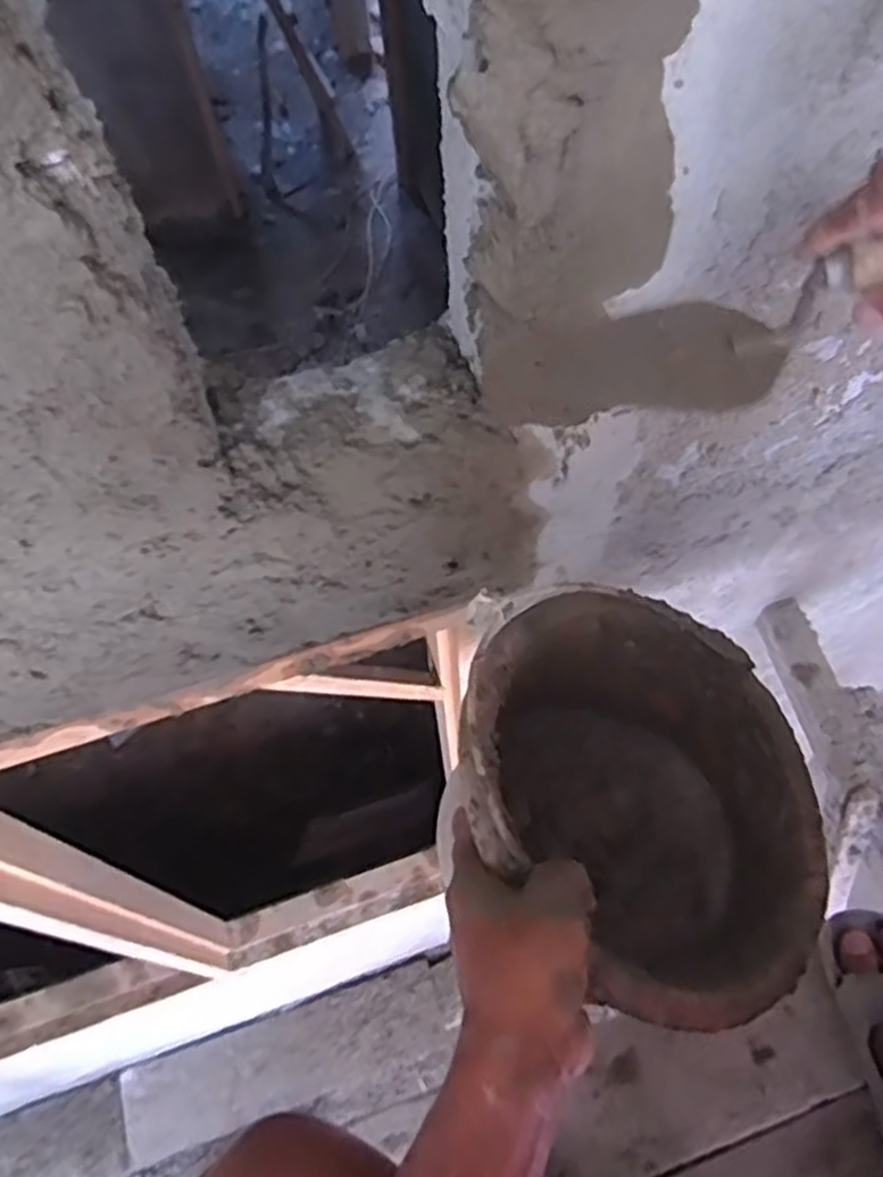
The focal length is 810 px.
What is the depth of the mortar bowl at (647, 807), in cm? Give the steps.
Edge pixels: (641, 594), (641, 1021)
True size ≈ 26.8 cm
Apparent size = 1021 − 594 = 427 px
Depth = focal length × true size / apparent size = 810 × 26.8 / 427 = 50.8 cm
